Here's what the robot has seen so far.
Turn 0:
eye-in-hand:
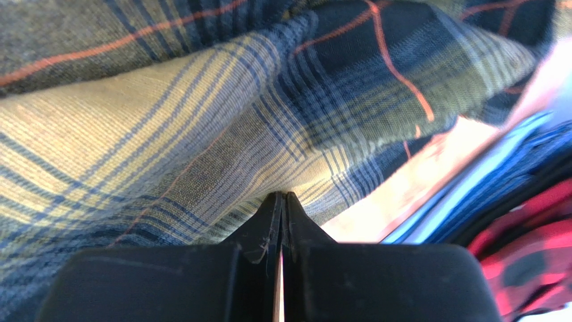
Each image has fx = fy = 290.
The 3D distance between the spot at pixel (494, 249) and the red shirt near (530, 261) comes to 3.0 cm.
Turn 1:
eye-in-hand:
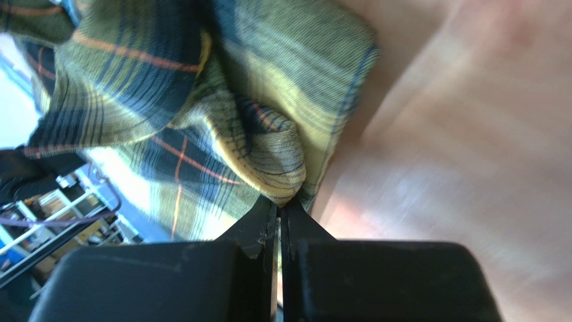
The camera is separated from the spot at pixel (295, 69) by 10.0 cm.
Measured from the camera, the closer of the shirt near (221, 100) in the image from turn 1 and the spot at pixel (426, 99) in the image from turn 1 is the spot at pixel (426, 99) in the image from turn 1.
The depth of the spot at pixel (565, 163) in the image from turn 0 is 24.8 cm.
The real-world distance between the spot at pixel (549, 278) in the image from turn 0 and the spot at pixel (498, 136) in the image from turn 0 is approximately 13.0 cm.
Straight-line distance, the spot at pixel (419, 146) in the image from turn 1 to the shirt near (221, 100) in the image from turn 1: 7.9 cm.
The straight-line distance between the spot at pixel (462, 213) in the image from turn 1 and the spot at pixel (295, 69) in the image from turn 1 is 8.4 cm.
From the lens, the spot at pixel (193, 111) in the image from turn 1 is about 12.2 cm away.
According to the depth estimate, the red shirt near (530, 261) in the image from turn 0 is 23.2 cm from the camera.
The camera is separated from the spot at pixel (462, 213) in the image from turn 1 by 10.9 cm.
